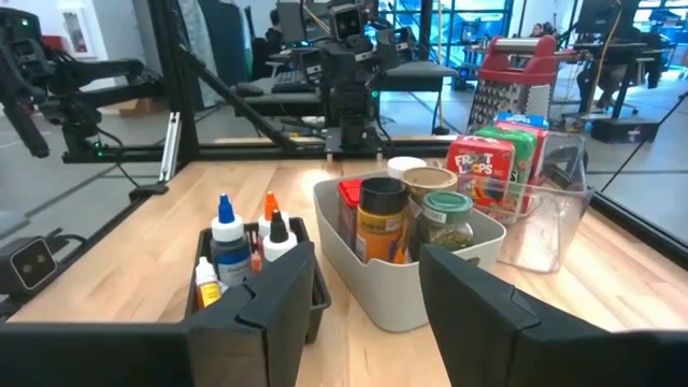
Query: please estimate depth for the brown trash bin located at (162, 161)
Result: I don't see any brown trash bin in this image.
Query: Estimate the camera's range to the spot at pixel (165, 60).
Result: About 0.675 m.
Query: Point to a grey bin.
Result: (371, 296)
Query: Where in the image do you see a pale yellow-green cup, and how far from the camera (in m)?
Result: I'd need a view that shows the pale yellow-green cup, and this one doesn't.
Query: Has the spot at pixel (288, 310) got more than 0.1 m of space between it and the camera? (Y/N)
Result: N.
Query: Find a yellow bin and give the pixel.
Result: I can't see the yellow bin here.
